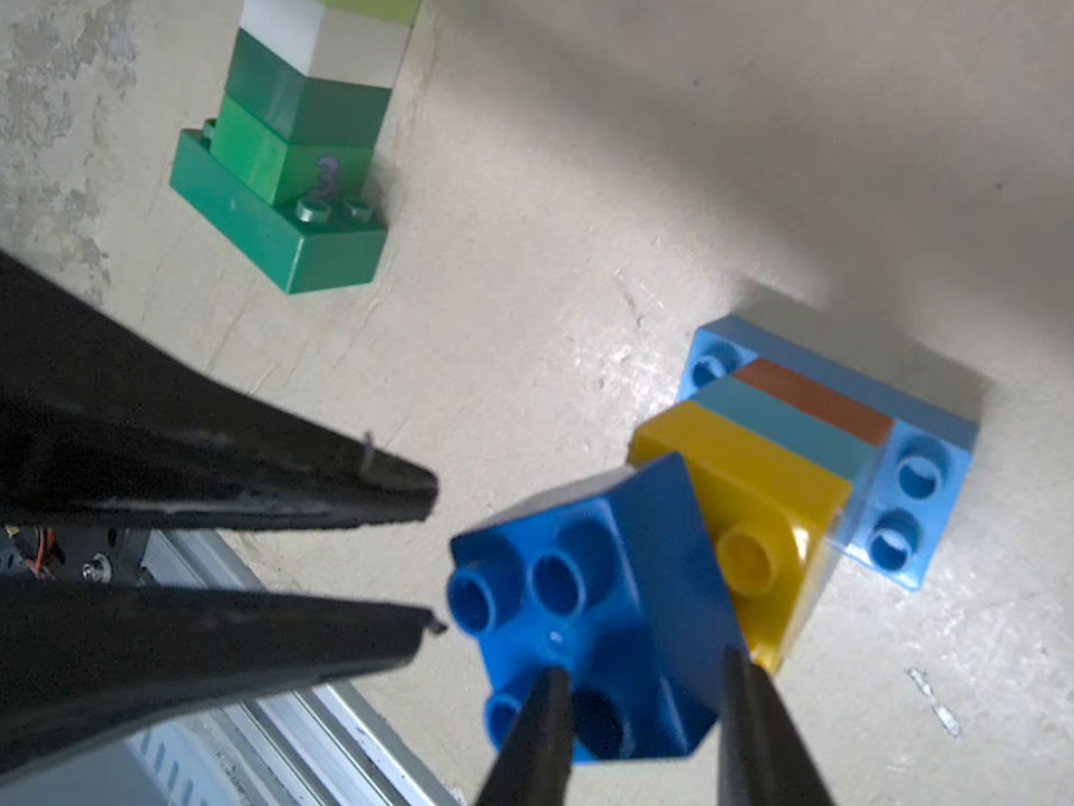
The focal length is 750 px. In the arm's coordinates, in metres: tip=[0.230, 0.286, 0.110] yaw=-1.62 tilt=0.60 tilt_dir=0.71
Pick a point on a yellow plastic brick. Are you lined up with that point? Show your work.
Yellow plastic brick: pixel (752, 492)
Going straight down, the gripper lands at: (655, 726)
Offset right in the picture ~ 0.006 m
Offset up in the picture ~ 0.023 m
Picture right, in the arm's axes = (cos(yaw), sin(yaw)) = (cos(-1.62), sin(-1.62)) = (-0.049, -0.999)
Picture up, in the arm's axes = (-sin(yaw), cos(yaw)) = (0.999, -0.049)
Move = offset right * picture right + offset up * picture up = 0.006 * (-0.049, -0.999) + 0.023 * (0.999, -0.049) = (0.023, -0.007) m
Goal = tip + move = (0.230, 0.286) + (0.023, -0.007) = (0.253, 0.279) m
Distance to move = sqrt(0.023**2 + (-0.007)**2) = 0.024 m
Lined up (within 0.02 m)? 0.024 >= 0.02, so no
